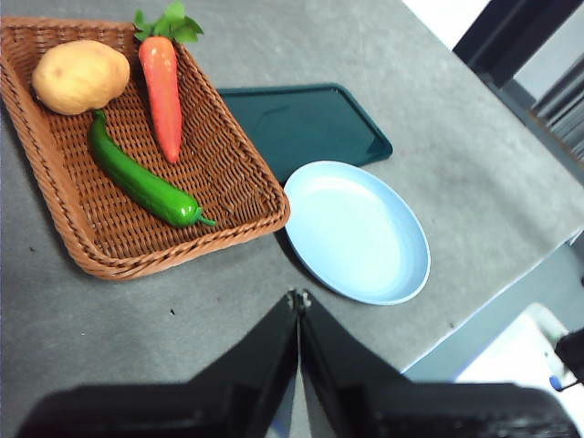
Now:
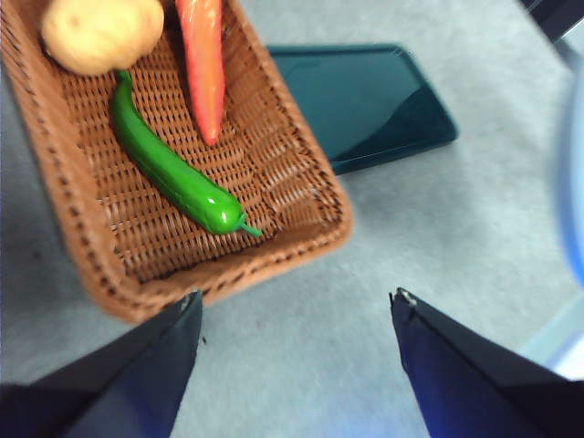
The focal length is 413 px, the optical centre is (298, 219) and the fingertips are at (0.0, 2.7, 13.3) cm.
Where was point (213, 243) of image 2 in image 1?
[176, 235]
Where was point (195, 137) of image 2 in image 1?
[160, 158]
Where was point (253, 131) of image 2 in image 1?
[207, 150]
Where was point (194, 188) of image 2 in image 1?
[158, 190]
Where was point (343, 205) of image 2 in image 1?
[281, 197]
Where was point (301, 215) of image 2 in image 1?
[250, 211]
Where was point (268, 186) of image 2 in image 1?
[223, 192]
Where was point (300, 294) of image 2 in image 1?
[255, 276]
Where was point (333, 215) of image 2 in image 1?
[274, 206]
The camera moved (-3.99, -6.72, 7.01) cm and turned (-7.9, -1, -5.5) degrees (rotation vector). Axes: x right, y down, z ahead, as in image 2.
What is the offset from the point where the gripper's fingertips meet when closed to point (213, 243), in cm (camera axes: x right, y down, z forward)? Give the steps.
Match in image 1: (176, 235)
Lens distortion: small
With the camera's turn undone = (176, 235) rotated by (7.9, 1, 5.5) degrees = (185, 167)
Disparity in y = 167 - 243 = -76 px
Pixels from centre = 167 - 219 = -52 px
Depth = (focal length * move down - pixels from centre * move ahead) / disparity = (413 * (-6.72) - (-52) * 7.01) / (-76) = (-2775.36 - (-364.52)) / (-76) = -2410.84 / (-76) = 31.7 cm
Right of the camera = (x - centre x) * depth / focal length = (213 - 298) * 31.7 / 413 = -6.5 cm
Down from the camera = (y - centre y) * depth / focal length = (243 - 219) * 31.7 / 413 = 1.8 cm
Offset = (right, down, depth) - fingertips = (-6.5, 1.8, 31.7) - (0.0, 2.7, 13.3) = (-6.5, -0.9, 18.4) cm
Is that point where the fingertips would close? no
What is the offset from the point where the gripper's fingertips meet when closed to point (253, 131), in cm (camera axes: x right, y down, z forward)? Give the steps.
Match in image 1: (207, 150)
Lens distortion: small
With the camera's turn undone = (207, 150) rotated by (7.9, 1, 5.5) degrees = (222, 82)
Disparity in y = 82 - 131 = -49 px
Pixels from centre = 82 - 219 = -137 px
Depth = (focal length * move down - pixels from centre * move ahead) / disparity = (413 * (-6.72) - (-137) * 7.01) / (-49) = (-2775.36 - (-960.37)) / (-49) = -1814.99 / (-49) = 37.0 cm
Right of the camera = (x - centre x) * depth / focal length = (253 - 298) * 37.0 / 413 = -4.0 cm
Down from the camera = (y - centre y) * depth / focal length = (131 - 219) * 37.0 / 413 = -7.9 cm
Offset = (right, down, depth) - fingertips = (-4.0, -7.9, 37.0) - (0.0, 2.7, 13.3) = (-4.0, -10.6, 23.7) cm
Is that point where the fingertips would close? no
